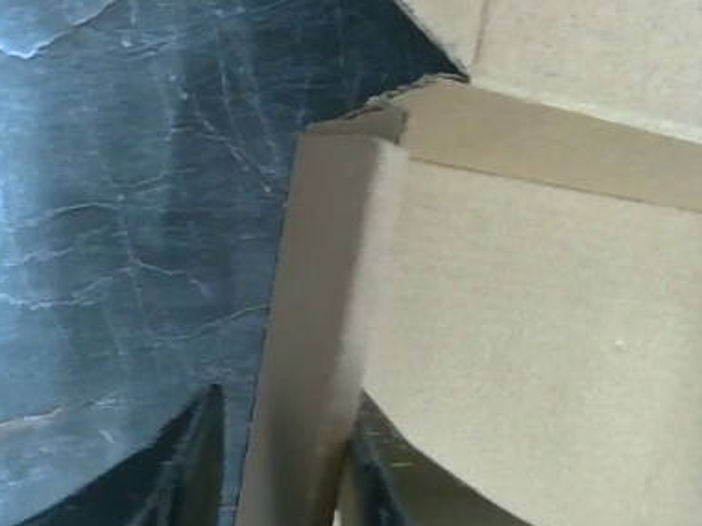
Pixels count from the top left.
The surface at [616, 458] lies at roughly 21 centimetres from the camera.
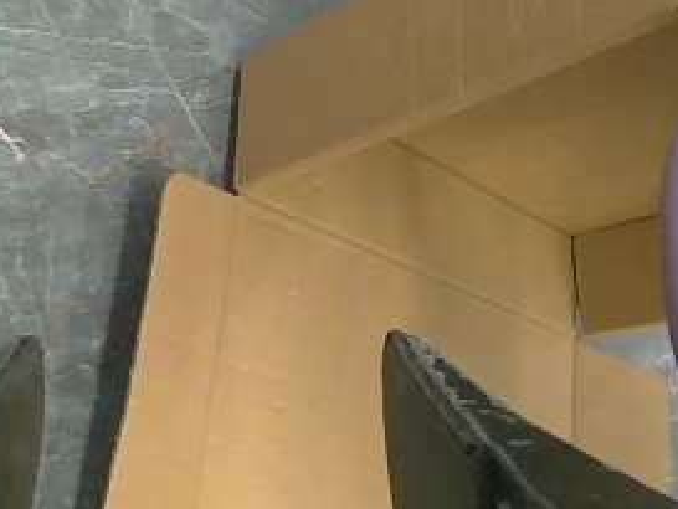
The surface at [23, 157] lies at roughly 32 centimetres from the camera.
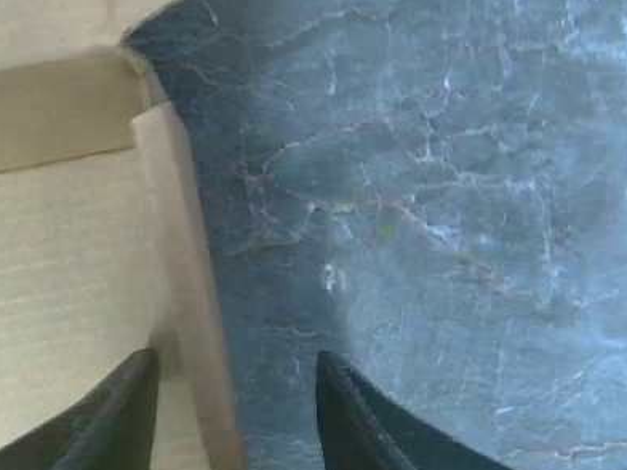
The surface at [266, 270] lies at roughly 15 centimetres from the camera.
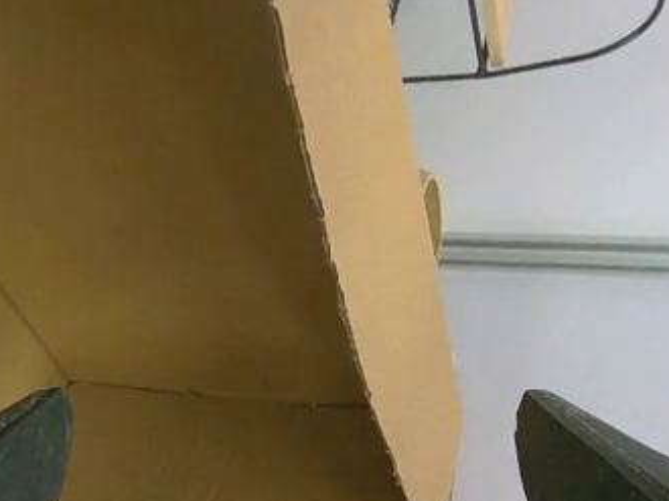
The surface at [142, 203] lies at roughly 25 centimetres from the camera.
